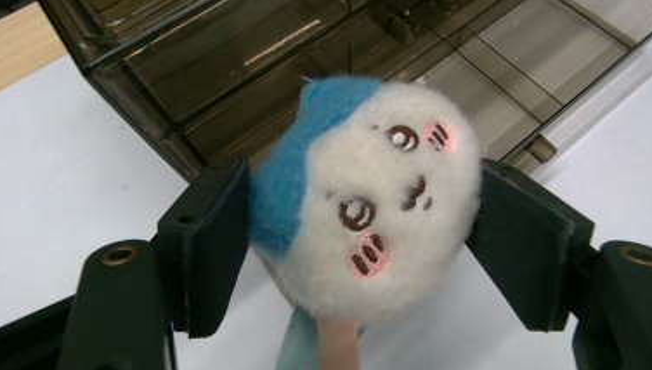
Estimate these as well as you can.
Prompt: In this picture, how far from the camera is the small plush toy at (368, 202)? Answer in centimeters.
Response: ~7 centimeters.

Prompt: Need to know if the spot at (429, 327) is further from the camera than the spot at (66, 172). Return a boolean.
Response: False

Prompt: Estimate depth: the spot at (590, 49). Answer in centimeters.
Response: ~20 centimeters.

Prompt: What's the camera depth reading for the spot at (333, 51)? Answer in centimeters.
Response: ~14 centimeters.

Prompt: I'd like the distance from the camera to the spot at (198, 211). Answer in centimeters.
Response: ~7 centimeters.

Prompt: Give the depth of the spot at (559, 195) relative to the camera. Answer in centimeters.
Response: ~17 centimeters.

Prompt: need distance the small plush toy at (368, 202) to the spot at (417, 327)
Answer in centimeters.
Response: ~10 centimeters.

